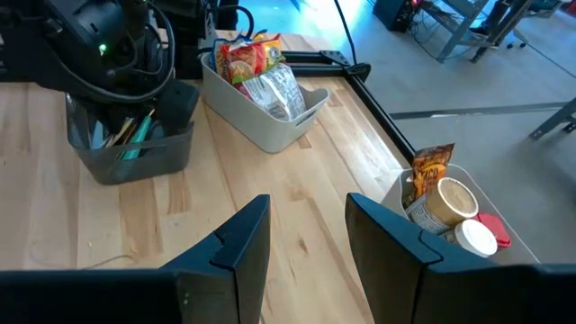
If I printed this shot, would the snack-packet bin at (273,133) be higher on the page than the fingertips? Yes.
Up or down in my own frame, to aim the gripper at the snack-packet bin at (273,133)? Move the gripper down.
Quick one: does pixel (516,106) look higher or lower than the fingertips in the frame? In the frame, pixel (516,106) appears higher than the fingertips.
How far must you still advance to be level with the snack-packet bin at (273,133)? Something like 34.0 cm.
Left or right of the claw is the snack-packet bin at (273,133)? Left!
